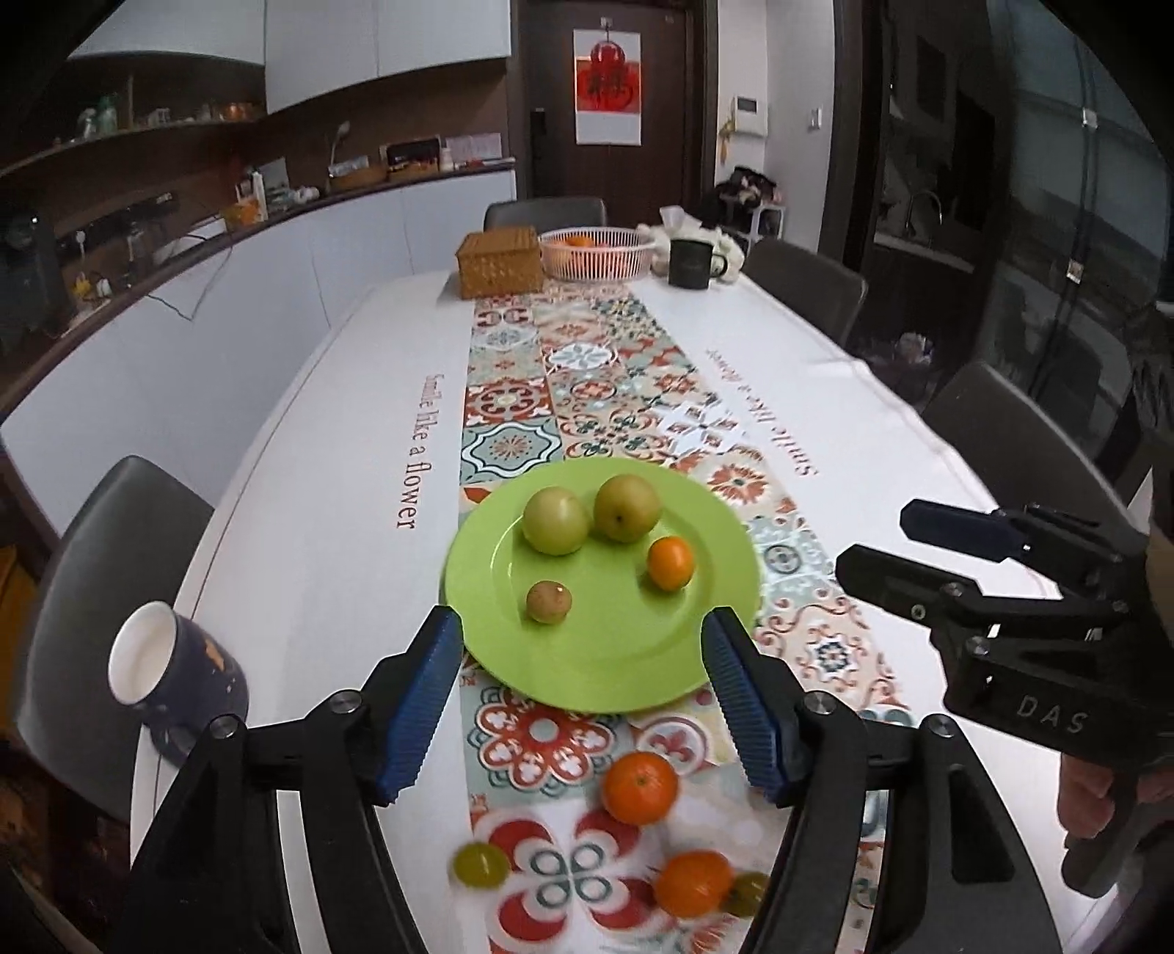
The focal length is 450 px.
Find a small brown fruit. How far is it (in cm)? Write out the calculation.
Location: (548, 601)
Edges: (525, 600), (571, 605)
Apparent span = √((571 - 525)² + (605 - 600)²) = 46 px
True span ≈ 2.9 cm
Distance from the camera = focal length · true span / apparent span = 450 · 2.9 / 46 = 28.4 cm
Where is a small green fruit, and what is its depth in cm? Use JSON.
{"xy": [481, 864], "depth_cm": 16.1}
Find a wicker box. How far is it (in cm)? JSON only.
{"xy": [500, 260], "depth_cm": 72.7}
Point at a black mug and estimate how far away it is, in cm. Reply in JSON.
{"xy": [692, 263], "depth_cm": 75.9}
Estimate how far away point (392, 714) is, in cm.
7.6
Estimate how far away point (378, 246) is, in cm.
149.0
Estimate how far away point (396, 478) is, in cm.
40.3
